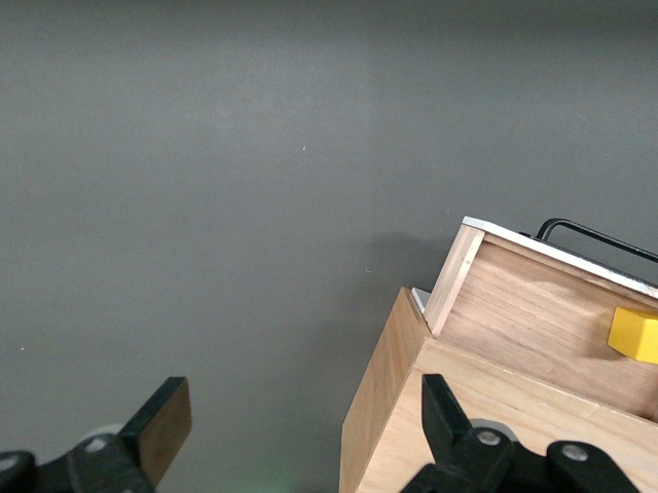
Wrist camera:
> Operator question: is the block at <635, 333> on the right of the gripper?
yes
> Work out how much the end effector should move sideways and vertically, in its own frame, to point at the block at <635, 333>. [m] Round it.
right: 0.35 meters; down: 0.05 meters
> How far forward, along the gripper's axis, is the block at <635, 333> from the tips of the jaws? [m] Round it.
approx. 0.27 meters
